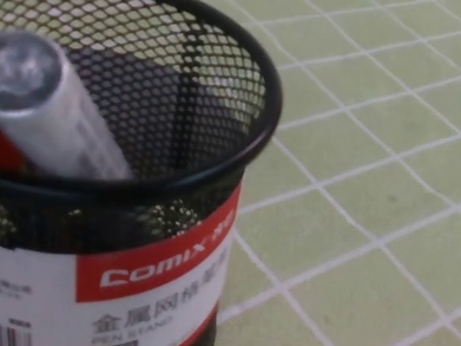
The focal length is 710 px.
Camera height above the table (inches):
7.9
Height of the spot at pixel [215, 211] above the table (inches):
3.1
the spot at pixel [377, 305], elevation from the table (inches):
0.0
